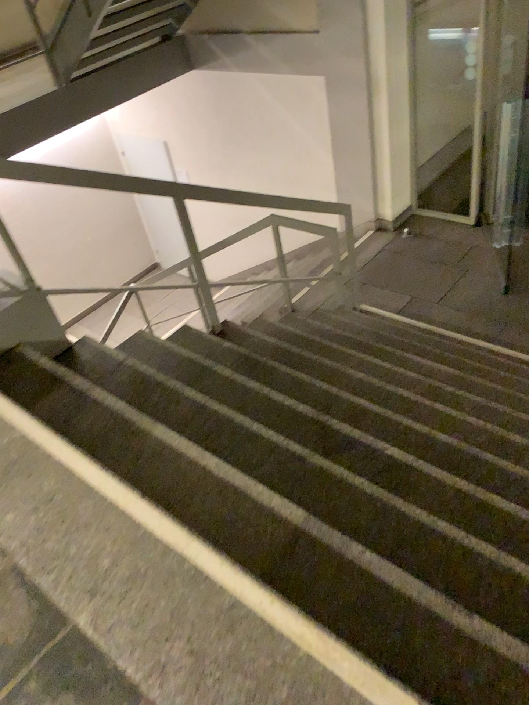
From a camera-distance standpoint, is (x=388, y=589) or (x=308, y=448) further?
(x=308, y=448)

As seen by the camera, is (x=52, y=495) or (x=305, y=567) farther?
(x=52, y=495)

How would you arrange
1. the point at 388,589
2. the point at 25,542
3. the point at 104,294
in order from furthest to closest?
the point at 104,294, the point at 25,542, the point at 388,589

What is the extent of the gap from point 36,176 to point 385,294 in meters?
3.26

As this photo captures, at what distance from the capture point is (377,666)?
4.12 feet

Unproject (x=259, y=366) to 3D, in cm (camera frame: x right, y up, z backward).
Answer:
(-2, -11, -290)

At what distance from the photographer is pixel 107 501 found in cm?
162

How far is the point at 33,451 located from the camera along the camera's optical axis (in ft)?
6.00

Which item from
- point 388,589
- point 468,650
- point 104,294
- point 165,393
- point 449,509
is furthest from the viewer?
point 104,294

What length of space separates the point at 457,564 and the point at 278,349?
5.65ft

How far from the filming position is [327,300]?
442cm

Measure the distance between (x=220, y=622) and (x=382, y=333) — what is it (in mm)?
2809

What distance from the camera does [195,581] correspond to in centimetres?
139

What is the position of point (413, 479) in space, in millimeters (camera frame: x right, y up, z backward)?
(534, -478, -2080)

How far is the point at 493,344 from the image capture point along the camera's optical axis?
405cm

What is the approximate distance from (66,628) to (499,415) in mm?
2109

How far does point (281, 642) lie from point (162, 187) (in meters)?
2.17

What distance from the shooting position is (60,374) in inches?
93.3

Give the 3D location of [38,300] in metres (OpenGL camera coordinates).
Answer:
(-1.01, 0.20, -2.63)

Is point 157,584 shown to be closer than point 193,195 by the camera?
Yes

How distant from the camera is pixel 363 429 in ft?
7.83

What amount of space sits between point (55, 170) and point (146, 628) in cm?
190

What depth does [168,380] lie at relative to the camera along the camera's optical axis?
2502 mm
